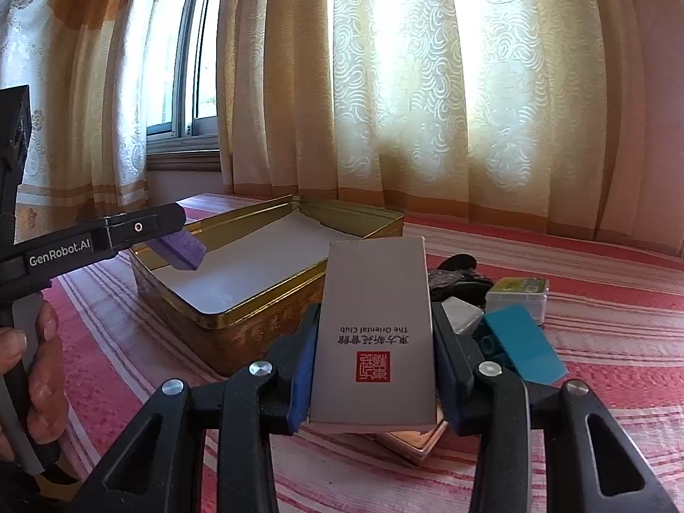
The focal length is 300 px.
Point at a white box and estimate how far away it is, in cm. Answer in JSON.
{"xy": [373, 383], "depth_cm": 8.7}
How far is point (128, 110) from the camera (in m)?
0.683
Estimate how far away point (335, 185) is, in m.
0.600
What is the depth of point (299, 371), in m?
0.079
